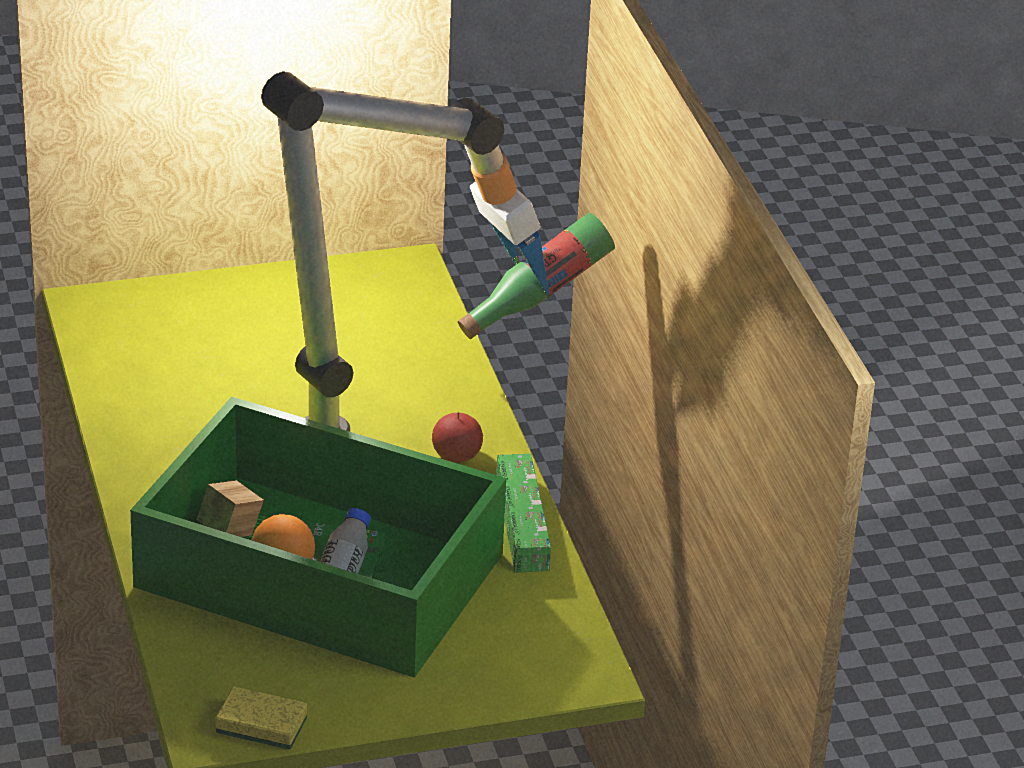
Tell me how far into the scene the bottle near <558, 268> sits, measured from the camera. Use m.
4.15
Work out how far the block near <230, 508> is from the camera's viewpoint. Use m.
3.85
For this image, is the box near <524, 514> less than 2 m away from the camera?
No
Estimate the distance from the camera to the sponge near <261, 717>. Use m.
3.62
